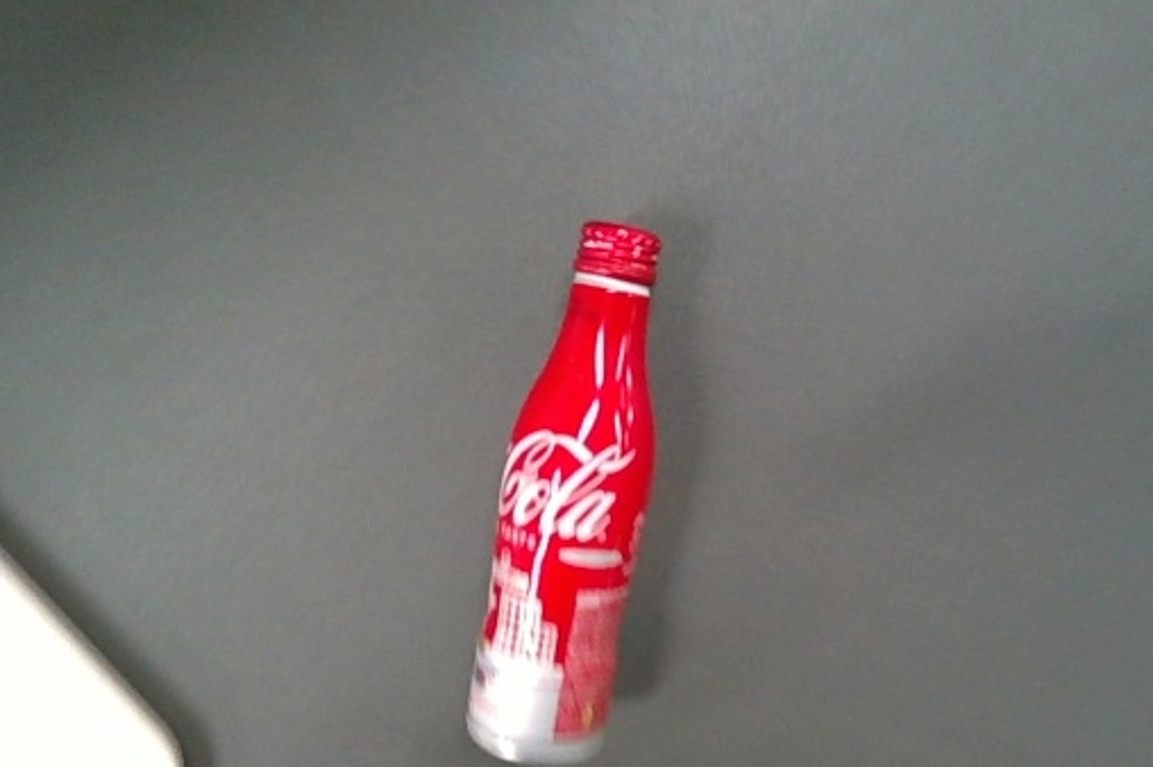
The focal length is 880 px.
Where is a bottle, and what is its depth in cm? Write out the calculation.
Position in the image: (579, 448)
Edges: (525, 760), (623, 224)
Apparent size = √((623 - 525)² + (760 - 224)²) = 545 px
Real size ≈ 18.6 cm
Depth = focal length · real size / apparent size = 880 · 18.6 / 545 = 30.0 cm
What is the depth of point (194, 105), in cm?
31.1
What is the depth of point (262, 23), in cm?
30.6
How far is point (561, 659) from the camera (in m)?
0.300
